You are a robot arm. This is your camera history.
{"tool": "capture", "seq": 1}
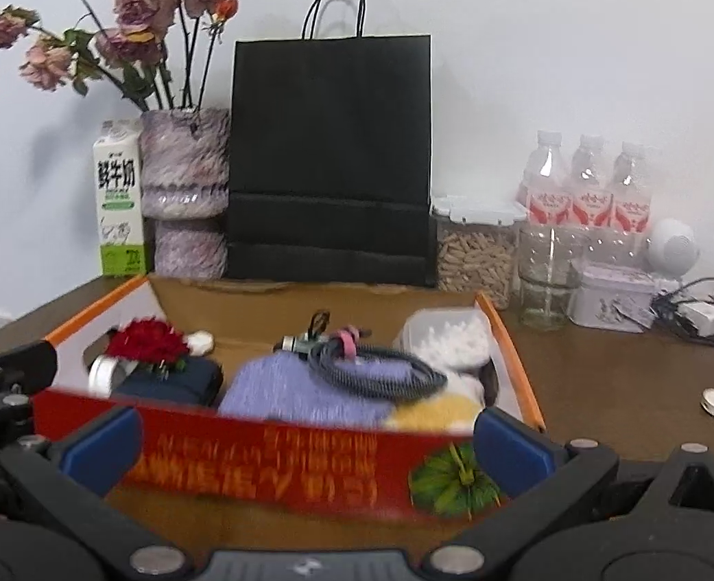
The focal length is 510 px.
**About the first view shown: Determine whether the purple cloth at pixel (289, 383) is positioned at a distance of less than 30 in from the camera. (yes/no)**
Yes.

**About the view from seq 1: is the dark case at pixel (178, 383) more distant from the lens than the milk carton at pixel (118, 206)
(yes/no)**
No.

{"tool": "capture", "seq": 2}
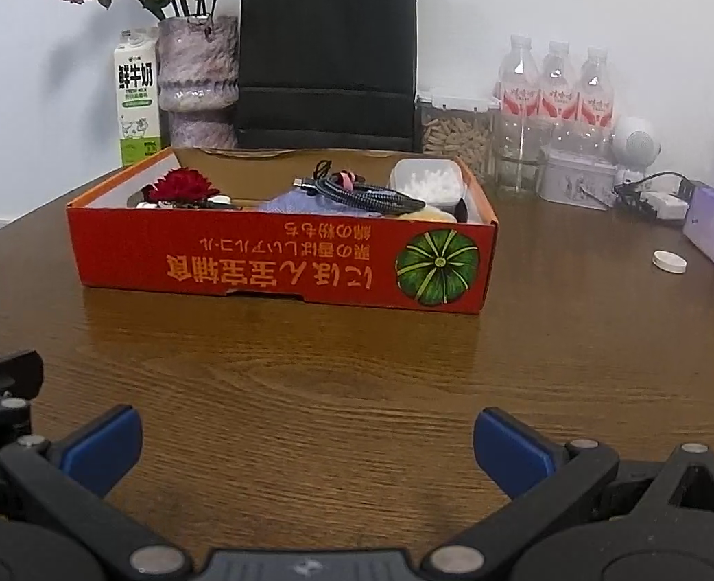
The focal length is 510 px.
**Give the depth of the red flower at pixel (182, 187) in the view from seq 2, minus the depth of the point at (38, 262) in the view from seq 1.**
-16.7 in.

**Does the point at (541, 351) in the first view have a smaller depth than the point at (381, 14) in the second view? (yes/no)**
Yes.

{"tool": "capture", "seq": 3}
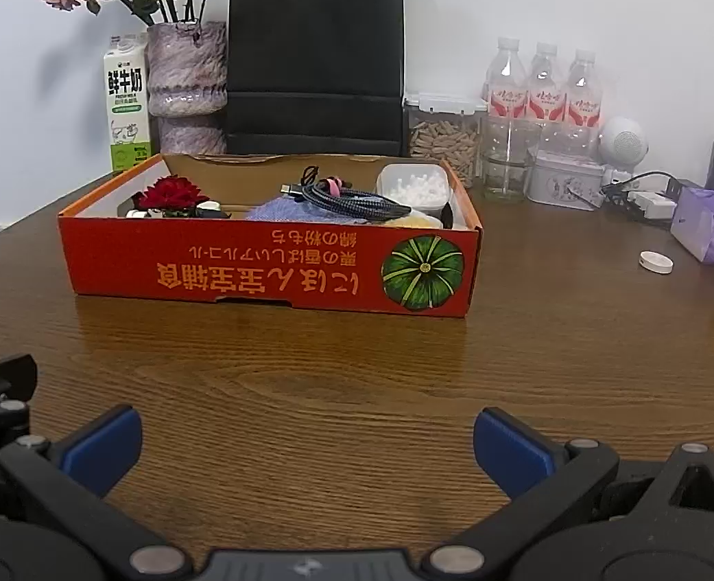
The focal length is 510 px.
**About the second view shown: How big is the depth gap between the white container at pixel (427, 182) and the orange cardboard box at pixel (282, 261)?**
4.1 in.

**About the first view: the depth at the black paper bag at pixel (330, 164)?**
23.8 in.

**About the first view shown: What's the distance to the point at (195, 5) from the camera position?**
20.0 in.

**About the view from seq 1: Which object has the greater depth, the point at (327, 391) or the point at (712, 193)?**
The point at (712, 193).

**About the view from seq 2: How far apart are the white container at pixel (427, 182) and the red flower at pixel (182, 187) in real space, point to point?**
8.9 in.

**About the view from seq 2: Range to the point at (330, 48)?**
25.7 in.

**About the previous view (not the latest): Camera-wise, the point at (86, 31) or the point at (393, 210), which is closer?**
The point at (393, 210).

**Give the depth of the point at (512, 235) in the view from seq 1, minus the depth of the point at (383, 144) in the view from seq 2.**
-3.9 in.

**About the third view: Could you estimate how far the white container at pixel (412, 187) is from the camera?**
18.7 in.

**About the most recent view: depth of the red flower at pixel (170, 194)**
17.2 in.

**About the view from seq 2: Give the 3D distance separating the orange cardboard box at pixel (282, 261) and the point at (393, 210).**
3.7 in.

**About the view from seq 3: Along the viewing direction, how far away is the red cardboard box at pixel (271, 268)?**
14.5 in.

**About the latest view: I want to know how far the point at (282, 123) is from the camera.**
27.8 in.

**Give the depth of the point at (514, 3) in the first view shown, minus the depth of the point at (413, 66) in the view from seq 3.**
-5.9 in.

